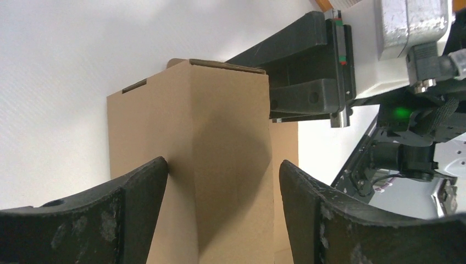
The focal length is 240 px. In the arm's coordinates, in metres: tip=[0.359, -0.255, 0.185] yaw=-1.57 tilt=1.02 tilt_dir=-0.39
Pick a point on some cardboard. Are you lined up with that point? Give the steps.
Cardboard: pixel (188, 116)
Going straight down, the gripper lands at: (222, 161)
Error right in the picture ≈ -0.027 m
Error up in the picture ≈ 0.025 m
Picture right, in the arm's axes = (cos(yaw), sin(yaw)) = (cos(-1.57), sin(-1.57)) = (0.001, -1.000)
Picture up, in the arm's axes = (-sin(yaw), cos(yaw)) = (1.000, 0.001)
Move = error right × picture right + error up × picture up = -0.027 × (0.001, -1.000) + 0.025 × (1.000, 0.001) = (0.025, 0.027) m
Goal = tip + move = (0.359, -0.255) + (0.025, 0.027) = (0.384, -0.228) m
Length of the move = √(0.025² + 0.027²) = 0.037 m
Lined up (within 0.02 m)? 0.037 ≥ 0.02, so no
